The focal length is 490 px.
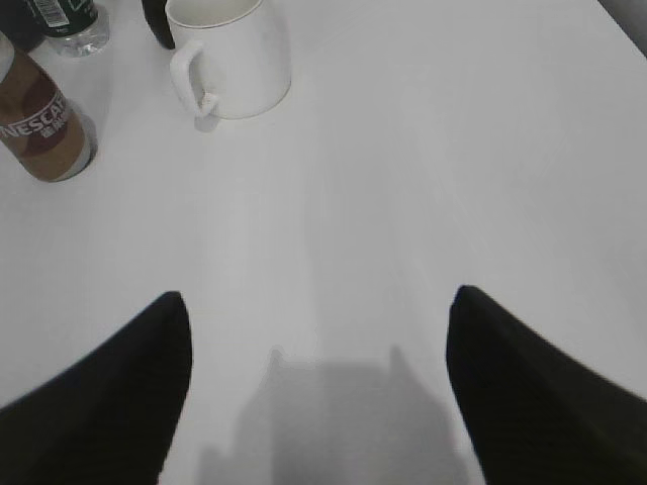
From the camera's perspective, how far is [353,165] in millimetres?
371

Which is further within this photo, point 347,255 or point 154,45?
point 154,45

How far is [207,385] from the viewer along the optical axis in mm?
286

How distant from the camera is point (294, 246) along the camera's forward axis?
33.5cm

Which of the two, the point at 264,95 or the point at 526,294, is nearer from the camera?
the point at 526,294

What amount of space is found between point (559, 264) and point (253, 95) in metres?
0.259

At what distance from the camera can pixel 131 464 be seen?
0.085 m

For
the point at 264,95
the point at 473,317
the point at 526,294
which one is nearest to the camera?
the point at 473,317

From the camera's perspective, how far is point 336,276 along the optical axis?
0.317 meters

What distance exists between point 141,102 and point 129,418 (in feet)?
1.356

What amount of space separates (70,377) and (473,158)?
325 mm

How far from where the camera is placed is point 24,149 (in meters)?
0.369

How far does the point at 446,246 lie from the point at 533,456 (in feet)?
0.806

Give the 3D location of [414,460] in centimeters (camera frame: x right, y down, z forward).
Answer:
(4.5, 11.9, 25.2)

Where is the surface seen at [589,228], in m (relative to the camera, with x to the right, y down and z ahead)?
(0.167, 0.003, 0.316)

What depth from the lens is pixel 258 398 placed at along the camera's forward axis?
279 millimetres

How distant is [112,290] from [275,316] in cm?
11.4

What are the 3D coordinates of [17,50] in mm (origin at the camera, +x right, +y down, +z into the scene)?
(-211, -120, 343)

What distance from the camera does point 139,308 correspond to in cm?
32.1

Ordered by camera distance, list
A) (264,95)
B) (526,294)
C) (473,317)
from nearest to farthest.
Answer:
1. (473,317)
2. (526,294)
3. (264,95)

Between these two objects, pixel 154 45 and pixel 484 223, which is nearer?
pixel 484 223

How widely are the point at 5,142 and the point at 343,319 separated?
0.282m

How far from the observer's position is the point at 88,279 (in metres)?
0.340
